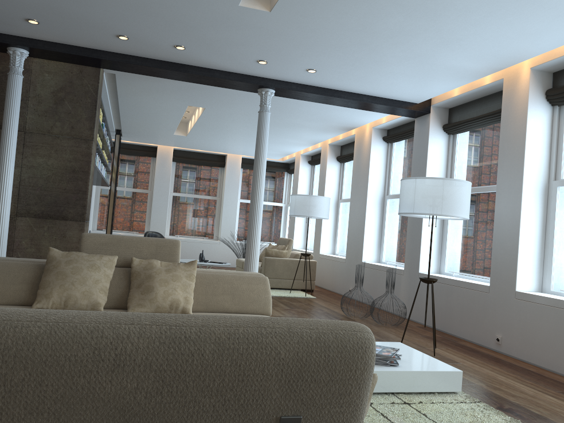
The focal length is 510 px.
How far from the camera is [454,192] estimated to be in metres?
4.89

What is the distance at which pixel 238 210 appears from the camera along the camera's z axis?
1396cm

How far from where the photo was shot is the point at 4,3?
4751 millimetres

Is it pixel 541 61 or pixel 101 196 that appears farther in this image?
pixel 101 196

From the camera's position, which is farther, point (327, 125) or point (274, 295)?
point (327, 125)

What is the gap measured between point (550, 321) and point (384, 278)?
10.7 ft

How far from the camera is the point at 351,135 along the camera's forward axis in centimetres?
966

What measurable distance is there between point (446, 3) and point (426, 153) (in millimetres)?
3237

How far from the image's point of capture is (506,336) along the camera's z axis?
17.4 ft

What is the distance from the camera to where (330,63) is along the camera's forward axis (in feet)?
18.6

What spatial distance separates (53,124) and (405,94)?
4434mm

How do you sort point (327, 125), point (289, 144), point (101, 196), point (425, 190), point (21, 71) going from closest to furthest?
point (425, 190) → point (21, 71) → point (327, 125) → point (289, 144) → point (101, 196)

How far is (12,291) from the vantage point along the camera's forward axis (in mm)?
3673

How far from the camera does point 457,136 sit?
278 inches

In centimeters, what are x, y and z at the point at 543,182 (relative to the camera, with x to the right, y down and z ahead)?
(274, -30, 536)

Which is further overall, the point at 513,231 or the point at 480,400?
the point at 513,231

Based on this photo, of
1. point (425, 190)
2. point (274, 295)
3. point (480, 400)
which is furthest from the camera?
point (274, 295)

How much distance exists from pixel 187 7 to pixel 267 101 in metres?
2.20

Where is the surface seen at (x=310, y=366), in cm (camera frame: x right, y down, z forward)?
(5, 24, 80)

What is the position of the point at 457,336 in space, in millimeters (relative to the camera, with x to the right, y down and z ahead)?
(2097, 1493, 6109)

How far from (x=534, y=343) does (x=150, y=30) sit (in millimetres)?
4889

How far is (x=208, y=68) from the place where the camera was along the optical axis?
6.21 m

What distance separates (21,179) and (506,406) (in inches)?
218
